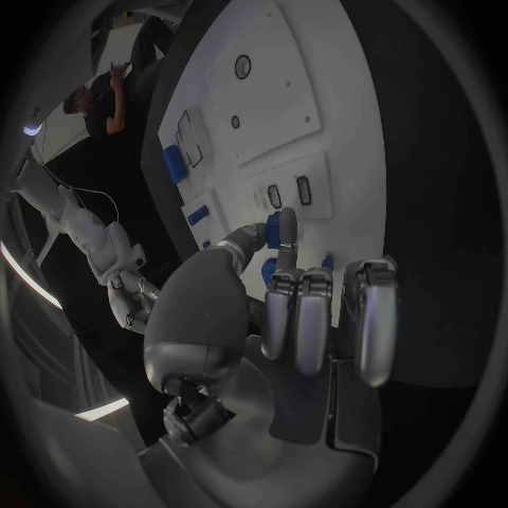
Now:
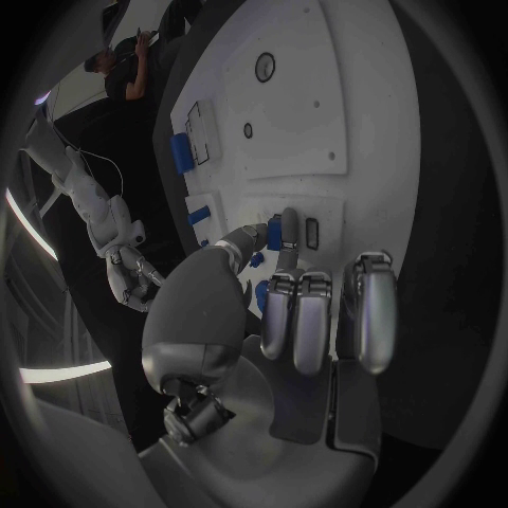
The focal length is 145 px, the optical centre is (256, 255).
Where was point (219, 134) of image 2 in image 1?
[209, 135]
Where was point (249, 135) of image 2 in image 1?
[236, 126]
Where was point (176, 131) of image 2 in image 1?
[165, 146]
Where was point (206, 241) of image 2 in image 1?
[208, 242]
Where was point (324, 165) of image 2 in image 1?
[302, 129]
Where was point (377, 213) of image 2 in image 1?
[353, 153]
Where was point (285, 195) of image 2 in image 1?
[275, 166]
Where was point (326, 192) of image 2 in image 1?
[309, 151]
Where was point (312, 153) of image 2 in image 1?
[291, 123]
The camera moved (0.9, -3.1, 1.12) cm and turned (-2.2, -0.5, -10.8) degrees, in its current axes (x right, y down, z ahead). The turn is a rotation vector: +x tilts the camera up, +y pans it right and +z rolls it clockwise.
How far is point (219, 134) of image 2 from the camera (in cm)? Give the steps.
Match in image 1: (209, 135)
Lens distortion: too large to triangulate
Depth ≈ 16.2 cm
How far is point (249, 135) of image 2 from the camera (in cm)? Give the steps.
Match in image 1: (236, 126)
Lens distortion: too large to triangulate
Depth ≈ 12.3 cm
